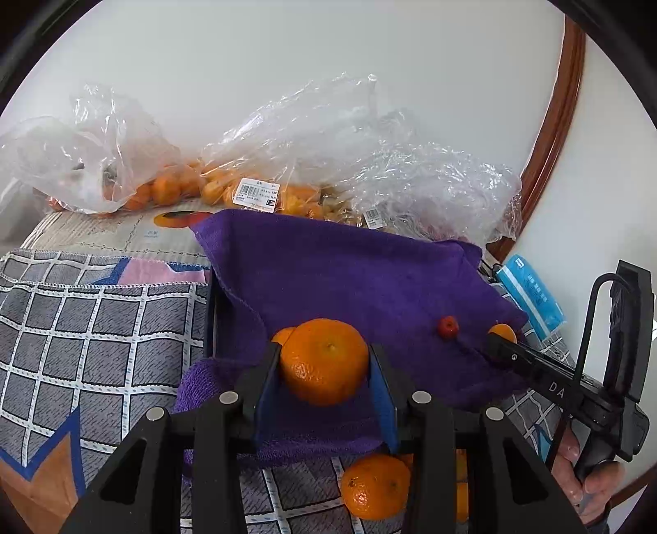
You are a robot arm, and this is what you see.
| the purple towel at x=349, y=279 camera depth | 254 mm |
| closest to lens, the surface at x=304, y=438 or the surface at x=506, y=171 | the surface at x=304, y=438 |
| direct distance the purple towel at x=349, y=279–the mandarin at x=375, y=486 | 192 mm |
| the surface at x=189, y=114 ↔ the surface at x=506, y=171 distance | 431 mm |
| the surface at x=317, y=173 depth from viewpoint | 316 mm |
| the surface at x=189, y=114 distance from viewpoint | 267 mm |
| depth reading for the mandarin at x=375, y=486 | 94 mm |
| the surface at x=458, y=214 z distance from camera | 331 mm |
